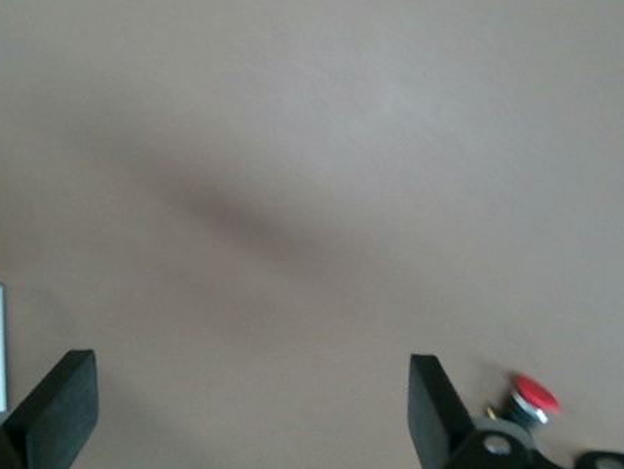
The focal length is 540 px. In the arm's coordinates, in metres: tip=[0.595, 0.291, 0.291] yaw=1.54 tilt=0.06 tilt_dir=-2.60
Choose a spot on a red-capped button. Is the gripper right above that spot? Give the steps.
Red-capped button: at (533, 399)
Where the gripper would land: (289, 221)
Error right in the picture: about 0.203 m
Error up in the picture: about -0.147 m
Picture right, in the arm's axes = (cos(yaw), sin(yaw)) = (cos(1.54), sin(1.54)) = (0.031, 1.000)
Picture up, in the arm's axes = (-sin(yaw), cos(yaw)) = (-1.000, 0.031)
Move = error right * picture right + error up * picture up = 0.203 * (0.031, 1.000) + (-0.147) * (-1.000, 0.031) = (0.153, 0.198) m
Goal = tip + move = (0.595, 0.291) + (0.153, 0.198) = (0.748, 0.489) m
Distance to move = sqrt(0.153^2 + 0.198^2) = 0.250 m
Lined up (within 0.02 m)? 0.250 >= 0.02, so no
